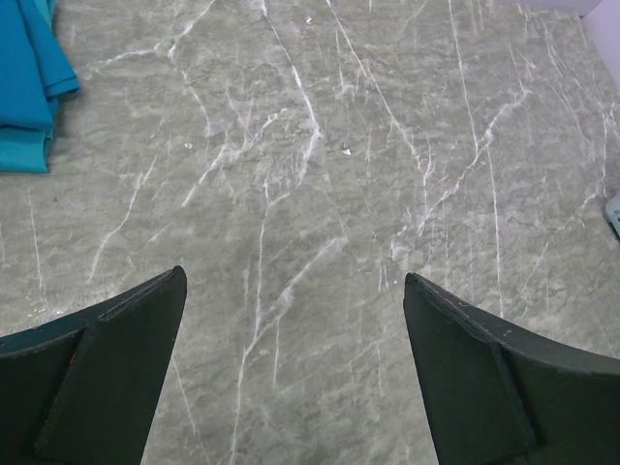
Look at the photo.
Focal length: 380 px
measured distance the surface at (513, 124) to the surface at (213, 77)	43.3 cm
depth to the surface at (550, 207)	52.2 cm
measured depth of the surface at (513, 124)	55.8 cm
real distance the surface at (191, 356) to the surface at (268, 108)	27.3 cm
the surface at (509, 170) → the surface at (84, 364) length	55.8 cm
